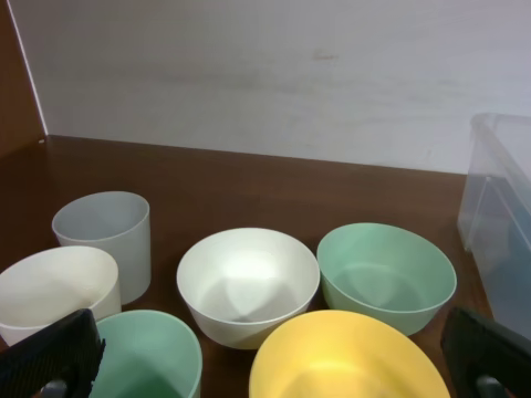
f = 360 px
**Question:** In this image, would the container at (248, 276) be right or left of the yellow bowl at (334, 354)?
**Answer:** Left.

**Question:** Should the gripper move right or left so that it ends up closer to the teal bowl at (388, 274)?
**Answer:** Right.

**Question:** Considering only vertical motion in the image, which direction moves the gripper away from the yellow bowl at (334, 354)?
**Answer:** Up.

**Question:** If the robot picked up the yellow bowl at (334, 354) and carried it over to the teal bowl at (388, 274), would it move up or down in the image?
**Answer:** Up.

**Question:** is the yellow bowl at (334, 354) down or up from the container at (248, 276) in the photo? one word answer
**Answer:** Down.

